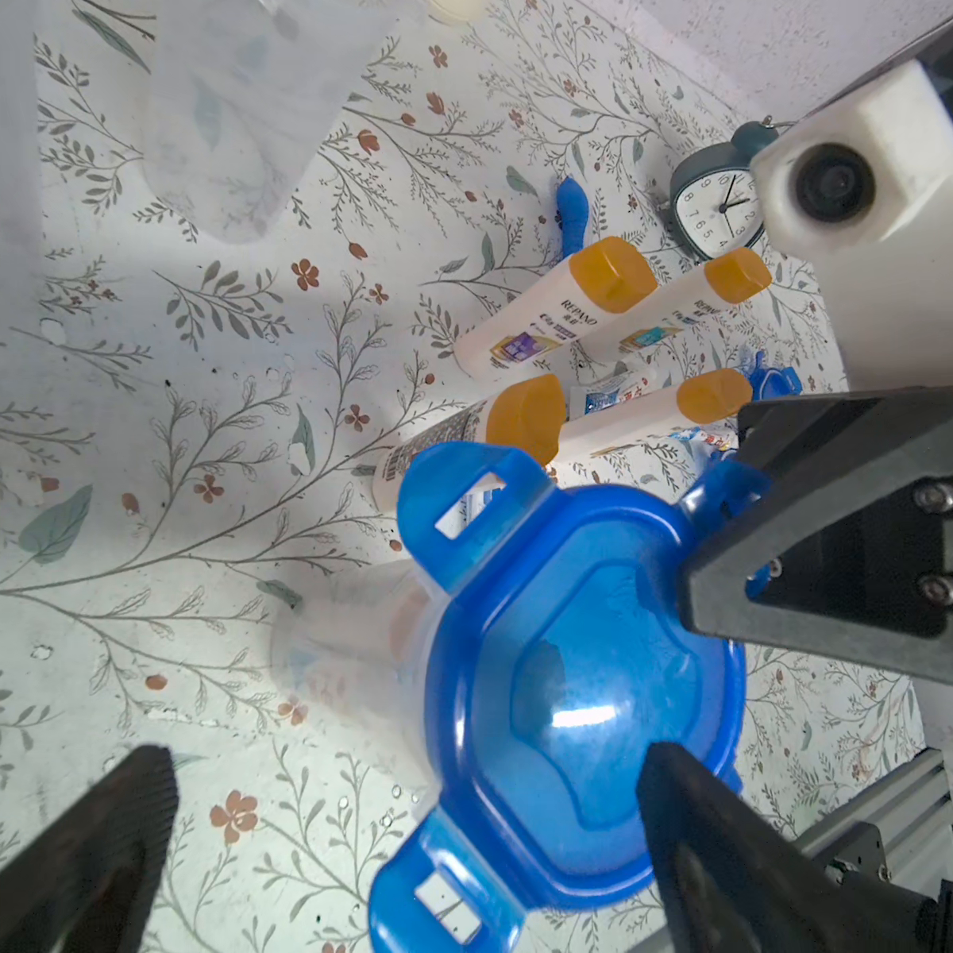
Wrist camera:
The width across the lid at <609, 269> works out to 3.2 centimeters.
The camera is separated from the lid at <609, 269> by 25.1 centimeters.
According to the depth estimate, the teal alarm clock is 47.2 centimeters from the camera.
